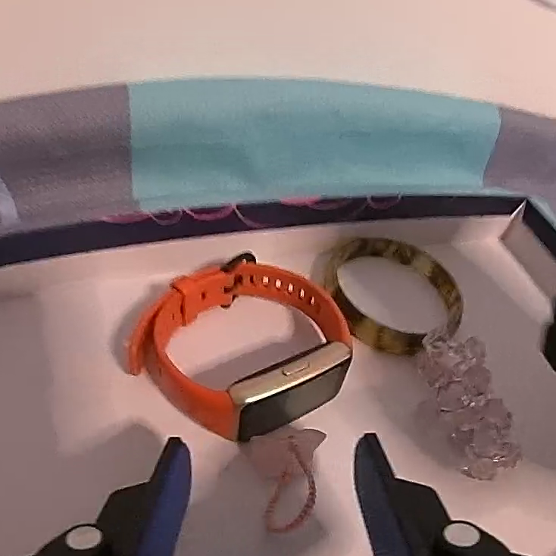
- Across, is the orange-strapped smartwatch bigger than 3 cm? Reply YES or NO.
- YES
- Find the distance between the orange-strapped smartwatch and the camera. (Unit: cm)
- ~13.2 cm
